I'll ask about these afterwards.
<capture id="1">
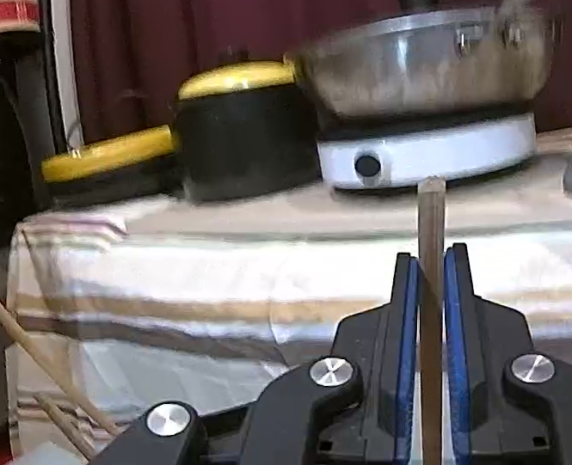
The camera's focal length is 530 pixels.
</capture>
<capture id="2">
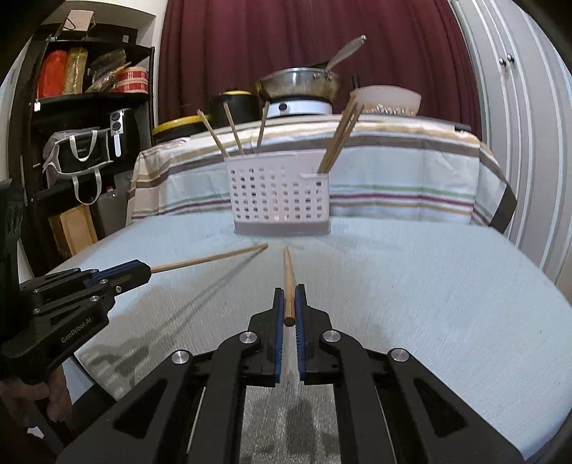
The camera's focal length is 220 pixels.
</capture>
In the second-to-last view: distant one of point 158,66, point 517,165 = Point 158,66.
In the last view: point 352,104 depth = 25.6 cm.
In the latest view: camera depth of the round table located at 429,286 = 21.4 cm.
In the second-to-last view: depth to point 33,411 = 77.9 cm.
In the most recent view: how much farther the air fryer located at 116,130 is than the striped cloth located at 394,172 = 24.4 cm.
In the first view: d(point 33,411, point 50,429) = 4.8 cm.
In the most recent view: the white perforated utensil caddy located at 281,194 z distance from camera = 36.6 cm.
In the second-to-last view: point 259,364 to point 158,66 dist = 85.4 cm.
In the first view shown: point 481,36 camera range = 40.5 cm.
